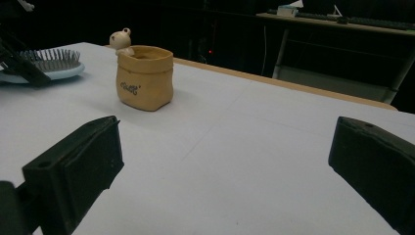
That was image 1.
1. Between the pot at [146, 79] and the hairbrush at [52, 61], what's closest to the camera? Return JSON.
{"estimate": "pot"}
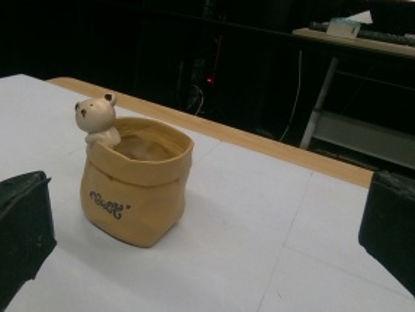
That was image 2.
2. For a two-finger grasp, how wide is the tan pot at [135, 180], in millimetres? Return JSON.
{"estimate_mm": 76}
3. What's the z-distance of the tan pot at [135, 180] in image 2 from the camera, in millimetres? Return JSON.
{"estimate_mm": 210}
